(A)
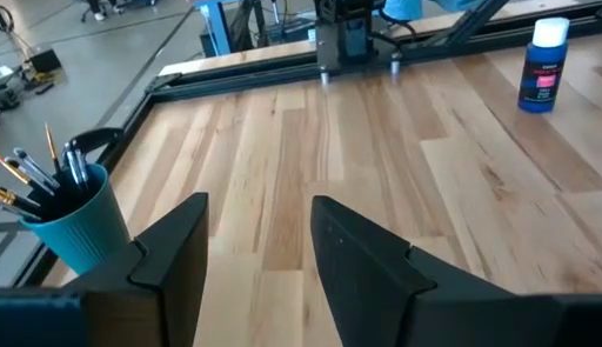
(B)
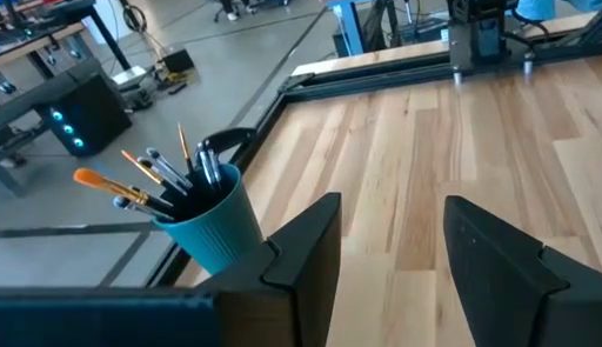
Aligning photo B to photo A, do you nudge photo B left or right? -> Left
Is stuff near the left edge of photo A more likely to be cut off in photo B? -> No
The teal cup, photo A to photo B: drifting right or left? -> Right
